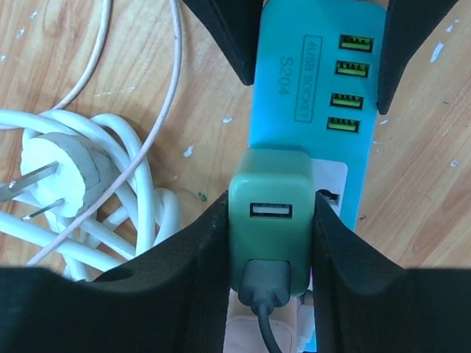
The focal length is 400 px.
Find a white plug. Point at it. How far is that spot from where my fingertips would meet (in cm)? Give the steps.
Where the fingertips would meet: at (273, 203), depth ≈ 14.9 cm
White plug: at (69, 171), depth ≈ 15.7 cm
Ahead = object depth − fingertip depth = 15.7 − 14.9 = 0.8 cm
Right of the fingertips ≈ -8.0 cm
Down from the fingertips ≈ -1.1 cm
Total distance = √(ahead² + right² + down²) = √(0.8² + (-8.0)² + (-1.1)²) = 8.1 cm
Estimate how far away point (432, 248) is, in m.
0.21
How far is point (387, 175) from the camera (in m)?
0.20
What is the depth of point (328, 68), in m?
0.15
